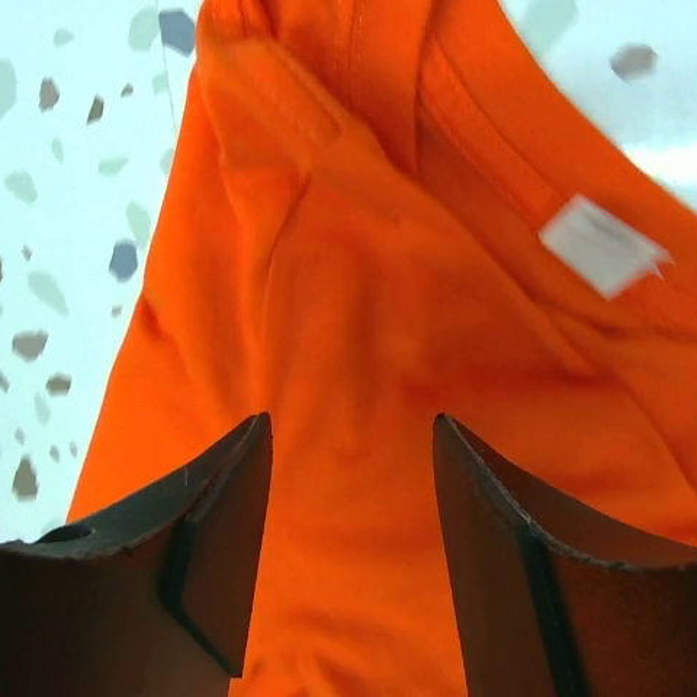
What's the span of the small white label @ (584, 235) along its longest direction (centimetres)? 2.9 cm
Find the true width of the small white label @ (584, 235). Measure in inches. 0.7 in
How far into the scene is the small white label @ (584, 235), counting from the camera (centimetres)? 16.0 cm
